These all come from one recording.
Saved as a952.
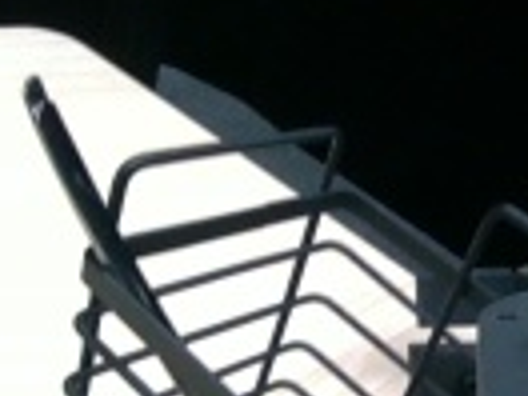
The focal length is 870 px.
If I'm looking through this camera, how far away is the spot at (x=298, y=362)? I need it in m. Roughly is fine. 0.4
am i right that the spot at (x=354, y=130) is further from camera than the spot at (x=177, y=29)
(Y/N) N
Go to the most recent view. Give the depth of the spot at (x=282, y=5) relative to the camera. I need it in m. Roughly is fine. 1.6
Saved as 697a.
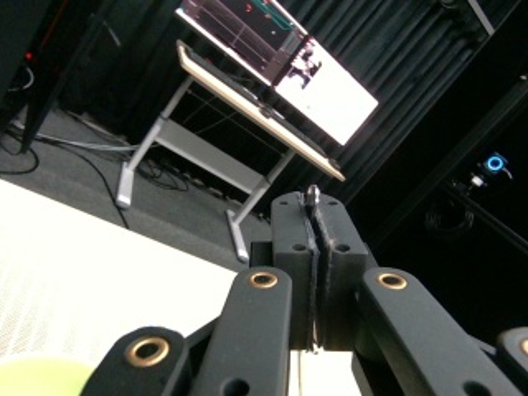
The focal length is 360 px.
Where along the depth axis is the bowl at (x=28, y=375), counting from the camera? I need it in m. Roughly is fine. 0.2
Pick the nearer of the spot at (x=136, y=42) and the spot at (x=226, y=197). spot at (x=136, y=42)
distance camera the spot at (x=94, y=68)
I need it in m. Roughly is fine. 2.1
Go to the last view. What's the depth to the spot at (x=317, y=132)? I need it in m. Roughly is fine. 2.3
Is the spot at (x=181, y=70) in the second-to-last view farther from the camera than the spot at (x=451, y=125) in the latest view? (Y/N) Y
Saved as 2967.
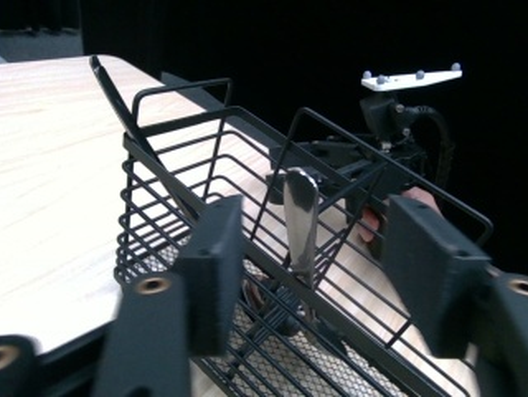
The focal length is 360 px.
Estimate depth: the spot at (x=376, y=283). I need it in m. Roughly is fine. 0.3
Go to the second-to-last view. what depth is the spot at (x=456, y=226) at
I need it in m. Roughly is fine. 1.6
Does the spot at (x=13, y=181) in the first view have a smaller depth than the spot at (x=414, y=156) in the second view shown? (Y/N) Y
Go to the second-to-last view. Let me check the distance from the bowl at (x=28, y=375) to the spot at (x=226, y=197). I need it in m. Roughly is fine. 2.5
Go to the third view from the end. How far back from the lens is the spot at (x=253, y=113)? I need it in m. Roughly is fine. 1.8
